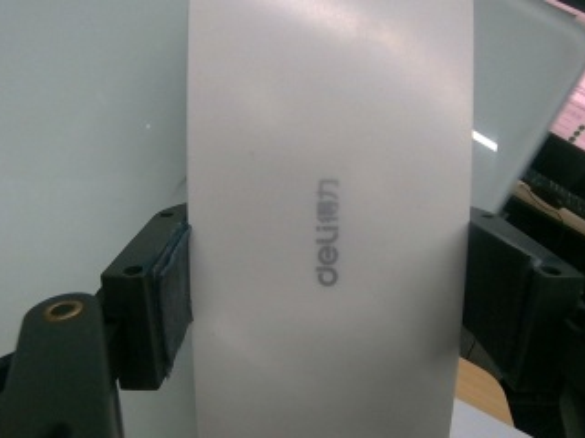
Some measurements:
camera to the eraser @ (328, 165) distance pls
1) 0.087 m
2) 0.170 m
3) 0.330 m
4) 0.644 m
1

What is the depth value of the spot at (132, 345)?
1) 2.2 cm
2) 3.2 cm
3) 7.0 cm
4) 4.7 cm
3

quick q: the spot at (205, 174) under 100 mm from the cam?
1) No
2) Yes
2

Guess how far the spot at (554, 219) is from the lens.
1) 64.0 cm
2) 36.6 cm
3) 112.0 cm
3

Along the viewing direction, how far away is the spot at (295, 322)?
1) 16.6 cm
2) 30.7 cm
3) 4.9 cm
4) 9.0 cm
4

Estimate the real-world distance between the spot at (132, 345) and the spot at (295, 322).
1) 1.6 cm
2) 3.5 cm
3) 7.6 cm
2

